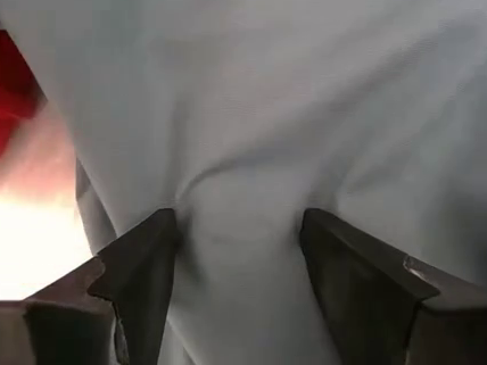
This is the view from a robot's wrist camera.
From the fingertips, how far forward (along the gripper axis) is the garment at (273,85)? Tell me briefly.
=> About 2.1 cm.
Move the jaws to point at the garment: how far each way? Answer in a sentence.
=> Move 1.2 cm to the right and 3.9 cm up.
